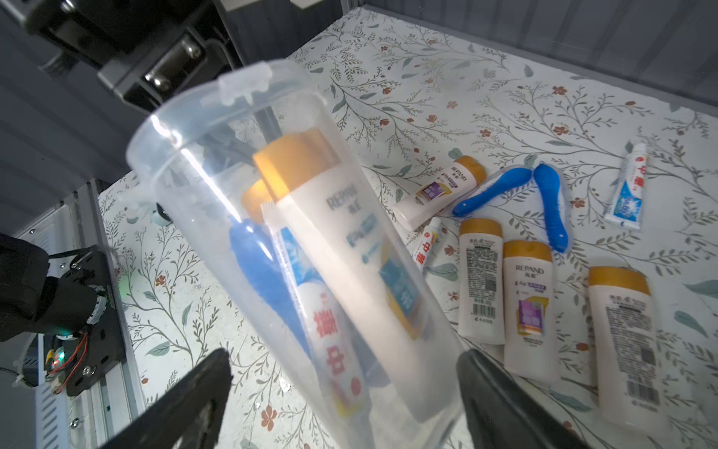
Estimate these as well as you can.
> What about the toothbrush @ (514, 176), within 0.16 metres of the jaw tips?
no
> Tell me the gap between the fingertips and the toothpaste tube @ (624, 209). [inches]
I estimate 13.8 inches.
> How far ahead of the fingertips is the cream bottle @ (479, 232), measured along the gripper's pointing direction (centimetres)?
18.0 centimetres from the fingertips.
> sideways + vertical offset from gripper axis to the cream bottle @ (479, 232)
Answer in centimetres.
It's 14.3 centimetres right and 4.7 centimetres down.
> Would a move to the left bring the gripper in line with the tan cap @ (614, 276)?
no
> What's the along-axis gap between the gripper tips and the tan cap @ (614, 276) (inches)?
That'd be 4.9 inches.
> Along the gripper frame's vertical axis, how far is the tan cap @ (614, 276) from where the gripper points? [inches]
It's 2.3 inches down.
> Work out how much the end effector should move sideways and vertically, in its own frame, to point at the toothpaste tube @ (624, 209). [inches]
Move 11.6 inches right and 0.9 inches down.
